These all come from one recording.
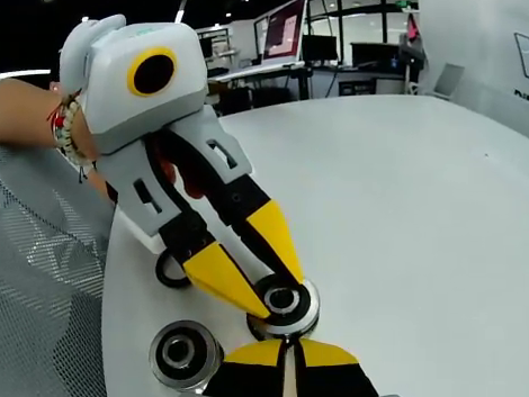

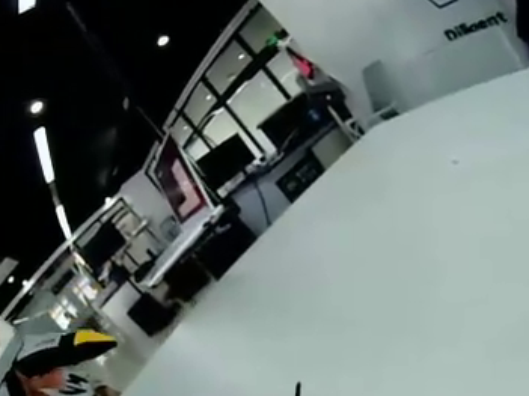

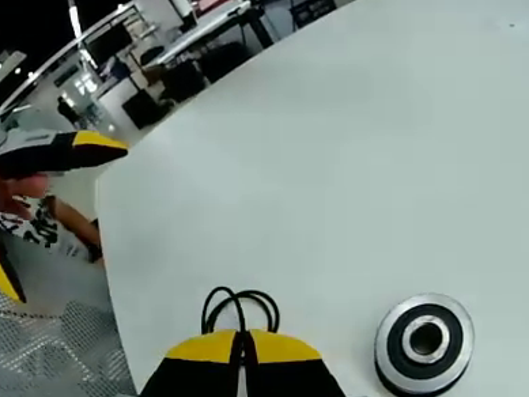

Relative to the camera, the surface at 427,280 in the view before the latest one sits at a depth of 25 centimetres.
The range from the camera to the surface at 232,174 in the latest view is 27 centimetres.
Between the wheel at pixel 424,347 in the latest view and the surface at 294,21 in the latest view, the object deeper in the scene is the surface at 294,21 in the latest view.
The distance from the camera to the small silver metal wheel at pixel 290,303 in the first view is 12 centimetres.
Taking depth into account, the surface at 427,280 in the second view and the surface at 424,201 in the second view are 17 centimetres apart.
